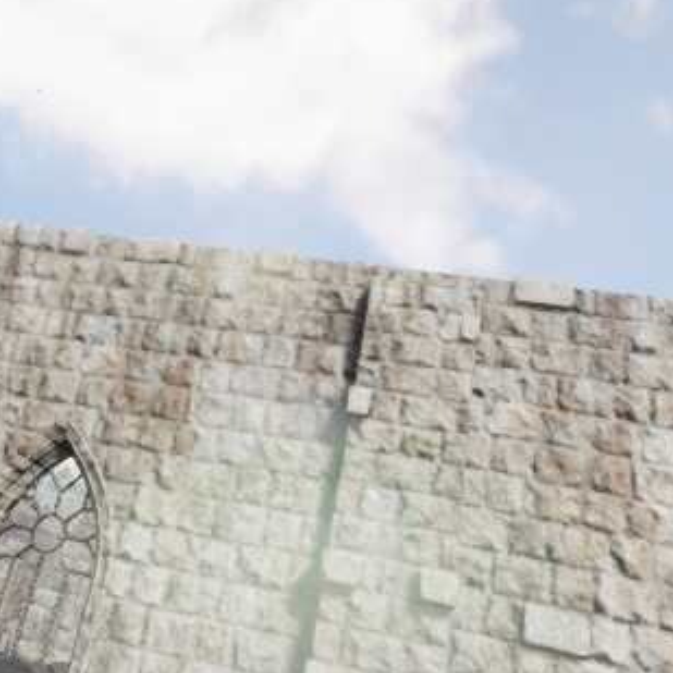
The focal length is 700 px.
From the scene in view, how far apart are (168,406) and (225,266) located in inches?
78.9

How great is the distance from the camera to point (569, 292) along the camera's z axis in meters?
8.62

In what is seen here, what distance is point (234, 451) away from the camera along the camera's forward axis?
804 centimetres

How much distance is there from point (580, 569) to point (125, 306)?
610cm

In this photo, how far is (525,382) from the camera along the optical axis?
27.0ft

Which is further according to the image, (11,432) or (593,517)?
(11,432)

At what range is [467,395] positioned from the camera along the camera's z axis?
7.93 meters

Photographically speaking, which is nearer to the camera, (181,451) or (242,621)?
(242,621)

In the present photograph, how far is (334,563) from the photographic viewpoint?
709cm

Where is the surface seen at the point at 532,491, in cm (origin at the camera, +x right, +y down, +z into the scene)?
(204, 166, 773)

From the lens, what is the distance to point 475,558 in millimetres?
7453

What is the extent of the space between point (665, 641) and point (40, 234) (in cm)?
885

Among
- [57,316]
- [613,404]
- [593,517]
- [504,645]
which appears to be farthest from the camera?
[57,316]

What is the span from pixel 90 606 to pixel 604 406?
6.12m

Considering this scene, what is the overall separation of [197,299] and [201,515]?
108 inches

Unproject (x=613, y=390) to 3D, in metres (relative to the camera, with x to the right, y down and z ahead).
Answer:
(3.03, 0.62, 8.16)

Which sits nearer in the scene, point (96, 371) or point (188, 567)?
point (188, 567)

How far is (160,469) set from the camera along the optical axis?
8.00 m

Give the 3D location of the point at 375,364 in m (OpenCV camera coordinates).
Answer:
(0.41, 0.33, 8.14)

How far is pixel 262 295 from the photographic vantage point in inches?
349

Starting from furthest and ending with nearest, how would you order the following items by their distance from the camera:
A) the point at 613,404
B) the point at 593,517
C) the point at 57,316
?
the point at 57,316
the point at 613,404
the point at 593,517

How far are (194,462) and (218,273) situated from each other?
2.52 meters

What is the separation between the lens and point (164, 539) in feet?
25.2
